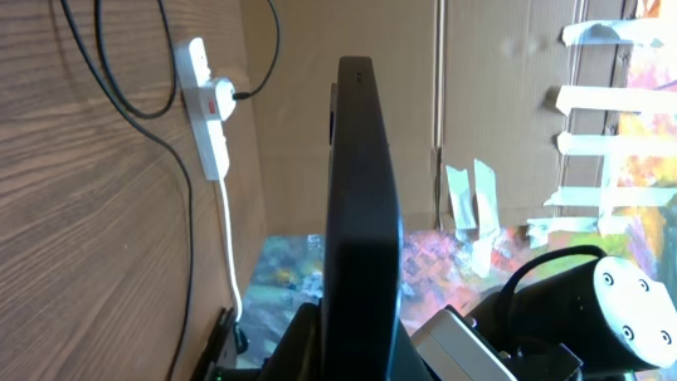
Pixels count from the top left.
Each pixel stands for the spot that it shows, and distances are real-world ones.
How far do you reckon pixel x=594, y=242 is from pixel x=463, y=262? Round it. About 14 inches, straight-line.
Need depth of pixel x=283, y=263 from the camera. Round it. 46 inches from the camera.
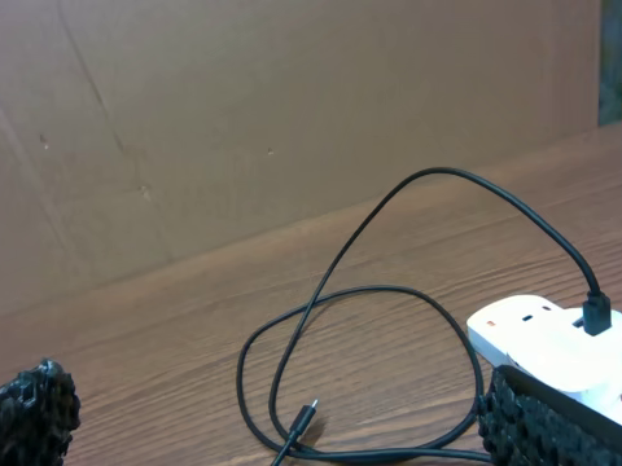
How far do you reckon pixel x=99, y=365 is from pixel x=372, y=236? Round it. About 14 inches, straight-line.
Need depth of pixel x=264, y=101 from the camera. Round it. 23 inches from the camera.
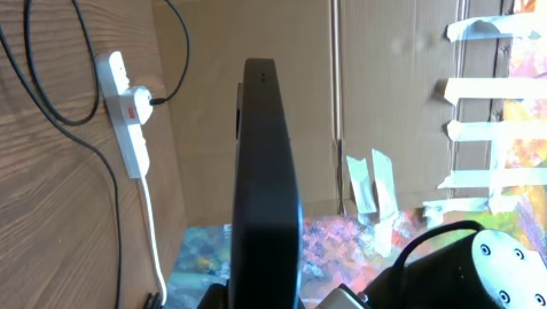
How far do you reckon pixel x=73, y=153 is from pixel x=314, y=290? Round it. About 38 inches, straight-line.
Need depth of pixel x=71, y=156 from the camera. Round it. 17 inches from the camera.
